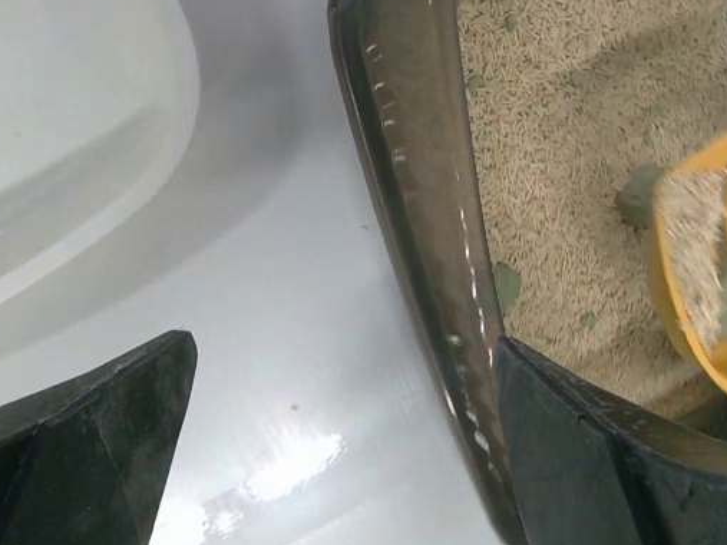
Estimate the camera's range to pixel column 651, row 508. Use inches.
2.8
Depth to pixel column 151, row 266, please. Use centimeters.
29.0
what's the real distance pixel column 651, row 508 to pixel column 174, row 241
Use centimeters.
26.2
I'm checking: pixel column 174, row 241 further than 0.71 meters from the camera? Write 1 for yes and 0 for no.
0
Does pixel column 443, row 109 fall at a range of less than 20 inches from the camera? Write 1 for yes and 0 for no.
1
